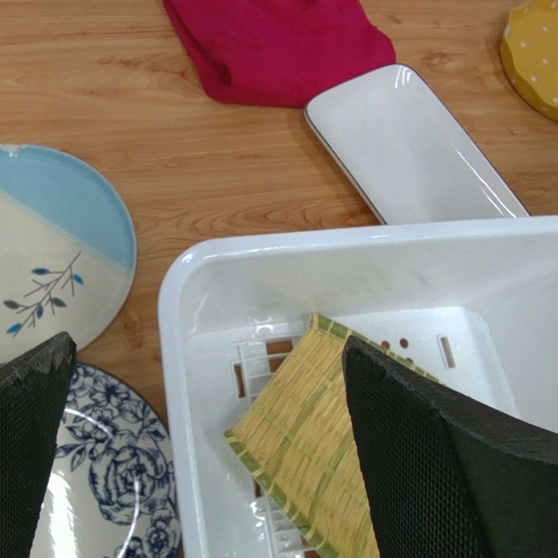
Tell me: which way should the gripper move sideways to line up with the cream-and-blue plate at (7,258), left or right? Return JSON.
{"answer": "left"}
In the camera view, which horizontal direction from the gripper is the blue floral plate at (111,510) in? Return JSON.
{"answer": "left"}
is the cream-and-blue plate at (7,258) down or up from the blue floral plate at (111,510) in the photo? one word answer
Return JSON.
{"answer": "up"}
